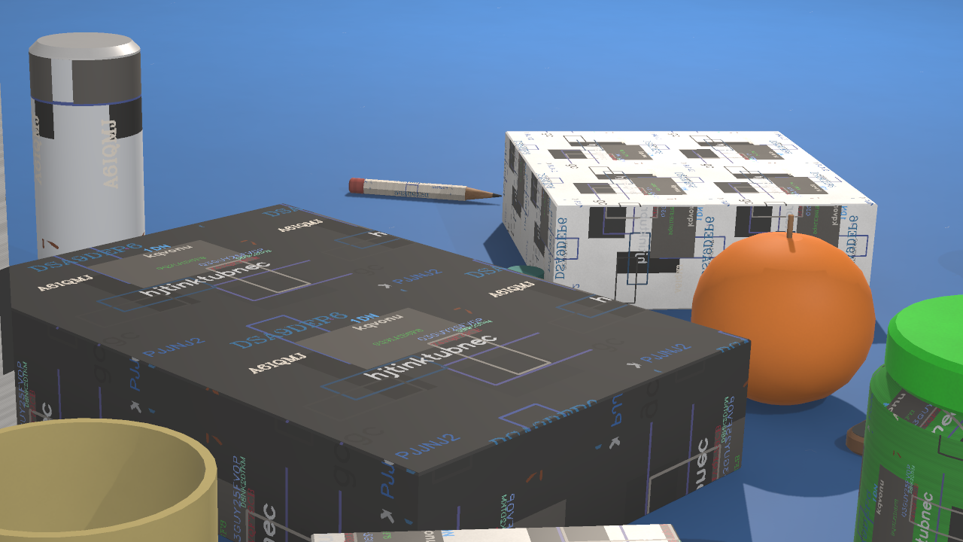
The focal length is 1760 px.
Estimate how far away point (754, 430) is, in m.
0.758
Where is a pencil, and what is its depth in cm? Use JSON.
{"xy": [417, 190], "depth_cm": 110.9}
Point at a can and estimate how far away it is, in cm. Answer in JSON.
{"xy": [86, 141], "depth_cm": 84.5}
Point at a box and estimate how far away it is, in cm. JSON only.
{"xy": [666, 206], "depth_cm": 89.6}
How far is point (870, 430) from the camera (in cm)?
52.7
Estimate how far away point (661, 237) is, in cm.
90.1
